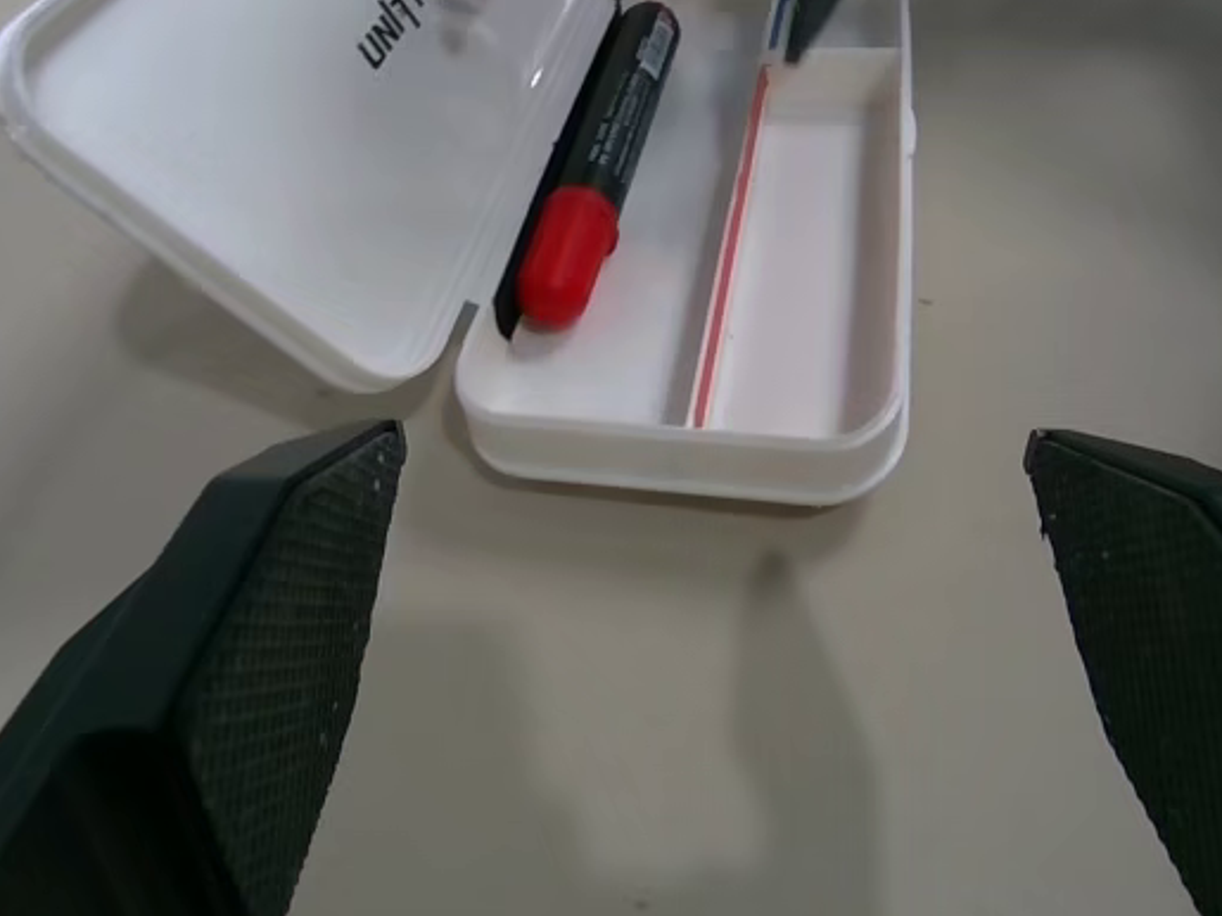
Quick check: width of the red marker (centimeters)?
1.6 cm
